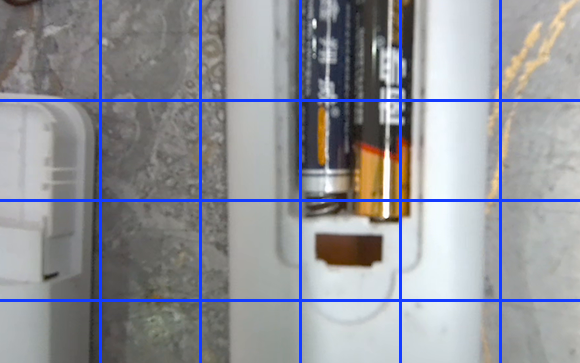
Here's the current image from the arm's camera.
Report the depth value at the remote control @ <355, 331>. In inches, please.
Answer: roughly 3.0 inches
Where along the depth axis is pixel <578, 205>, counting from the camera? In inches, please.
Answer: roughly 3.3 inches
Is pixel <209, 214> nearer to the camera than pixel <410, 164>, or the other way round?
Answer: pixel <410, 164>
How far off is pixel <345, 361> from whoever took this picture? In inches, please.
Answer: roughly 3.0 inches
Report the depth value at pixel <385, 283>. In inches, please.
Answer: roughly 2.9 inches
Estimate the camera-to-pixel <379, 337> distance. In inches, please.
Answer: roughly 3.0 inches
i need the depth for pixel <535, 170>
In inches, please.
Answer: roughly 3.4 inches
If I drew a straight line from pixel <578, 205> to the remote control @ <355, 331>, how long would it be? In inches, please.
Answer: roughly 2.1 inches
